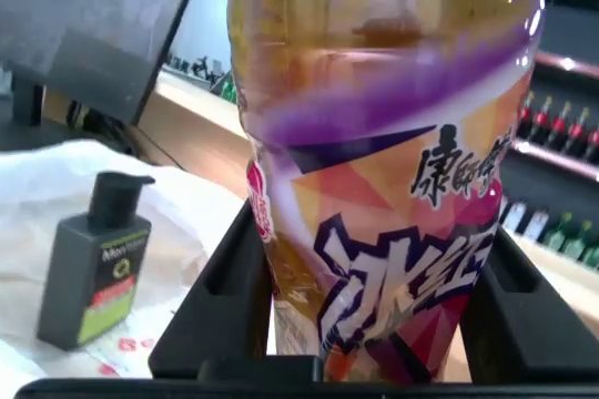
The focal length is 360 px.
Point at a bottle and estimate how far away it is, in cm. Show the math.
Location: (101, 236)
Endpoints: (76, 347), (117, 171)
Size in the image = √((117 − 76)² + (347 − 171)²) = 181 px
Real size ≈ 14.0 cm
Distance from the camera = focal length × real size / size in the image = 360 × 14.0 / 181 = 27.8 cm
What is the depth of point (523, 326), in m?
0.071
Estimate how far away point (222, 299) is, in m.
0.078
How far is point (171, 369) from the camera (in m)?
0.064
